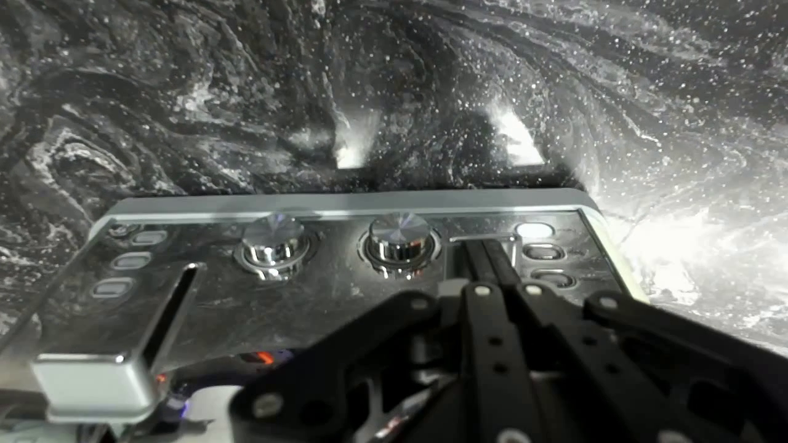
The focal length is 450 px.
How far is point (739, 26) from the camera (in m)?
0.21
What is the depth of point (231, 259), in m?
0.20
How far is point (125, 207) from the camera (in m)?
0.23
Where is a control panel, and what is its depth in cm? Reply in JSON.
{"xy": [320, 301], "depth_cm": 18.2}
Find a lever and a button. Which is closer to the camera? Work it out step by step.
Lever: pixel (95, 384), depth: about 12.9 cm
Button: pixel (534, 231), depth: about 20.7 cm
Comparison: 12.9 < 20.7
Closer: lever
